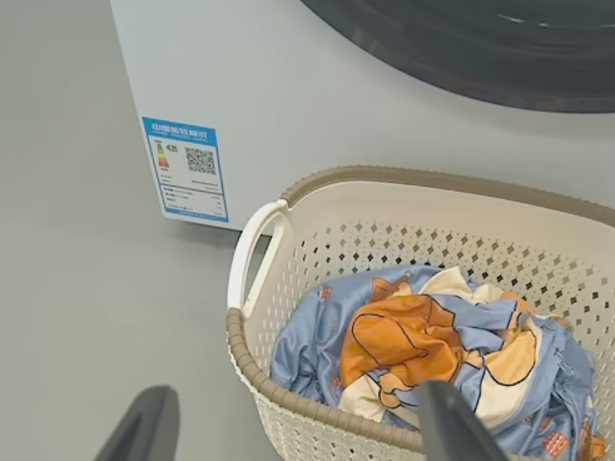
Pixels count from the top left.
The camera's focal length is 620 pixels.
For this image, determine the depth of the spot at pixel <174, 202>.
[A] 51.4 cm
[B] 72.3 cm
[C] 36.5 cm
A
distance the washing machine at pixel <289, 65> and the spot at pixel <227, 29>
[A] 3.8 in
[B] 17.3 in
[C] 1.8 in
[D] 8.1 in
C
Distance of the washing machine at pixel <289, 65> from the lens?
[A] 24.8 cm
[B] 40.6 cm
B
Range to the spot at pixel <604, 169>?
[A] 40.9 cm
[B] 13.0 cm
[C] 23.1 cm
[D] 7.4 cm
A
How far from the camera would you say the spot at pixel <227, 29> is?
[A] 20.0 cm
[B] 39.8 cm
B
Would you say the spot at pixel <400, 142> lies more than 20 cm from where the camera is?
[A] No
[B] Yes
B
